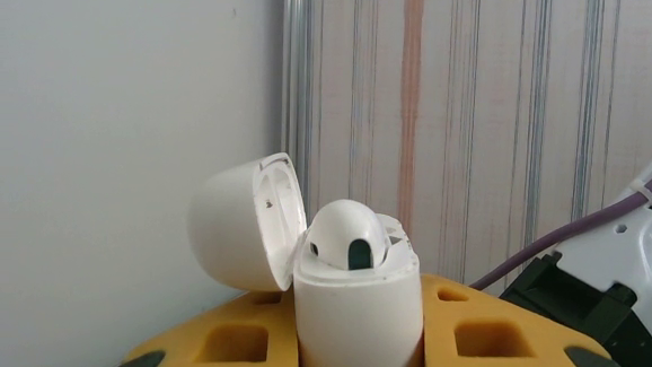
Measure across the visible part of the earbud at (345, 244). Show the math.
Actual size ≈ 1.1 cm
Edges: (335, 266), (365, 206)
Size in pixels = √((365 − 335)² + (266 − 206)²) = 67 px
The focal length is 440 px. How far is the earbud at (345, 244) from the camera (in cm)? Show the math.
Distance from the camera = focal length × actual size / size in pixels = 440 × 1.1 / 67 = 7.2 cm
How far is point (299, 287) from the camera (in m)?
0.067
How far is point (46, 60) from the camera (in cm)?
55.8
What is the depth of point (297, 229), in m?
0.087
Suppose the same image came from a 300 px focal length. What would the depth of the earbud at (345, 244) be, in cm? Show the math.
Distance from the camera = focal length × actual size / size in pixels = 300 × 1.1 / 67 = 4.9 cm
